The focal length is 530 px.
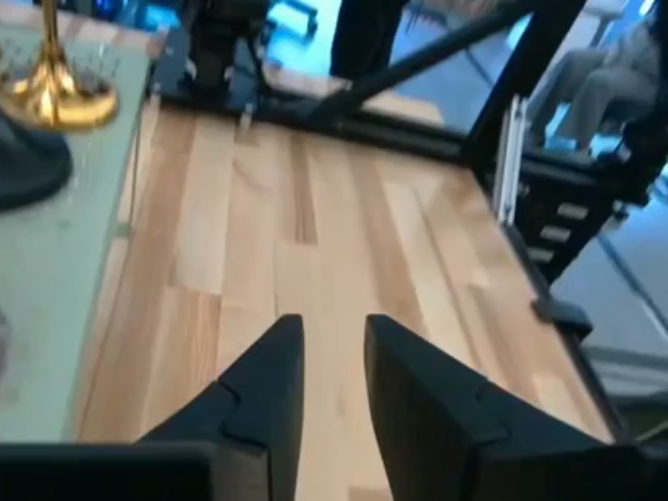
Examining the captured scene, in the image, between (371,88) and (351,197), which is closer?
(351,197)

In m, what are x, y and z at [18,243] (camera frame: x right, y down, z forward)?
(-0.127, -0.003, 0.200)

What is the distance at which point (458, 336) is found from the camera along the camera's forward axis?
469mm

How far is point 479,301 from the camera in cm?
51.6

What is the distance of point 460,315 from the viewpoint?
0.493 meters

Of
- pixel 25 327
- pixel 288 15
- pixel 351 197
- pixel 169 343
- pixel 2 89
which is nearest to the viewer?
pixel 25 327

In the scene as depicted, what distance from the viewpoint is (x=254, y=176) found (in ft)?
1.826

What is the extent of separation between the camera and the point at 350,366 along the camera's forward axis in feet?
1.335

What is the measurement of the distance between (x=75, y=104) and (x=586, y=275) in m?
2.275

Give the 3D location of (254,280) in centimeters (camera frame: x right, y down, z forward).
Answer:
(-6.8, 2.6, 44.4)

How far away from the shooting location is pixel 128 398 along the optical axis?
0.328m

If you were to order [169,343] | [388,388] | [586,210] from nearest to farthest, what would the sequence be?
[388,388], [169,343], [586,210]

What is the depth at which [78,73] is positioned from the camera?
0.274 m

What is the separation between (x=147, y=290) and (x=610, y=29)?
258.0cm

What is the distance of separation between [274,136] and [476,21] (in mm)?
262

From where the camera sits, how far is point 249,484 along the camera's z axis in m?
0.045

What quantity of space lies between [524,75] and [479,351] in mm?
356

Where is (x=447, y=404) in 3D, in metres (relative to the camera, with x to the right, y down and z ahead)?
(0.014, 0.020, 0.069)

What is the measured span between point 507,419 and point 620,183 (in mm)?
816

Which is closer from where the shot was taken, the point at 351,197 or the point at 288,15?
the point at 351,197

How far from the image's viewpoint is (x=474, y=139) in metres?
0.698

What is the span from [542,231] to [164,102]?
21.99 inches

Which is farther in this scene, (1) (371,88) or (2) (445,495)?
(1) (371,88)
